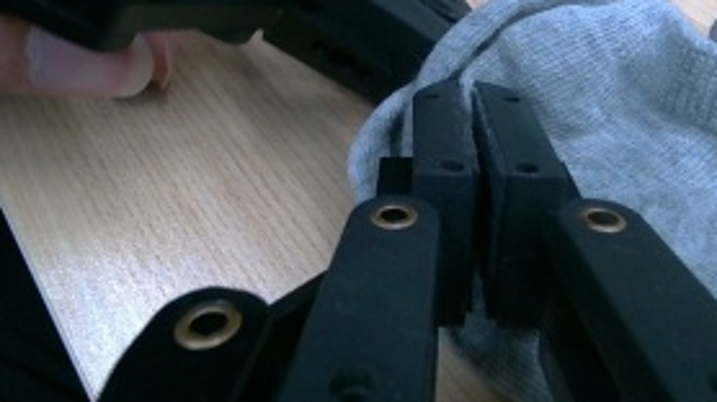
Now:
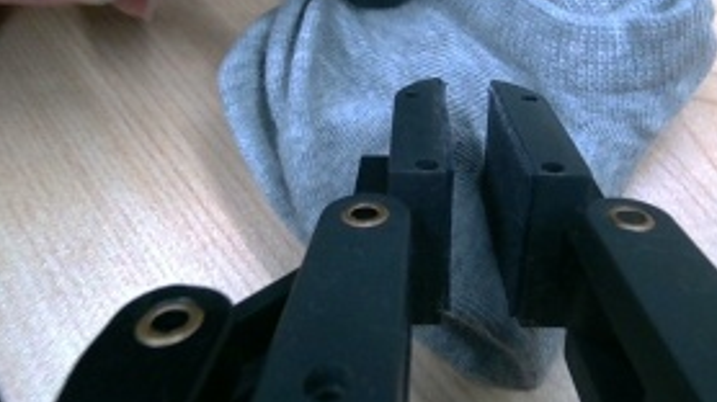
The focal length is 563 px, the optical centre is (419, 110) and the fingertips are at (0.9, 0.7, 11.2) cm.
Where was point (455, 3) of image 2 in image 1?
[611, 67]
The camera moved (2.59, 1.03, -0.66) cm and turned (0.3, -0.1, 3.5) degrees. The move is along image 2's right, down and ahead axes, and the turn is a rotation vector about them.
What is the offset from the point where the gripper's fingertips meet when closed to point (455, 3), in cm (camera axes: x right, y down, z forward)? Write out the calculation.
In image 1: (611, 67)
Lens distortion: small
With the camera's turn undone = (611, 67) rotated by (-0.3, 0.1, -3.5) degrees = (609, 58)
Disparity in x = 609 - 455 = 154 px
Pixels from centre = 609 - 419 = 190 px
Depth = (focal length * move right - pixels from centre * move ahead) / disparity = (563 * 2.59 - 190 * (-0.66)) / 154 = (1458.17 - (-125.4)) / 154 = 1583.57 / 154 = 10.3 cm
Right of the camera = (x - centre x) * depth / focal length = (455 - 419) * 10.3 / 563 = 0.7 cm
Down from the camera = (y - centre y) * depth / focal length = (3 - 110) * 10.3 / 563 = -2.0 cm
Offset = (right, down, depth) - fingertips = (0.7, -2.0, 10.3) - (0.9, 0.7, 11.2) = (-0.2, -2.7, -0.9) cm
Between the fingers? no
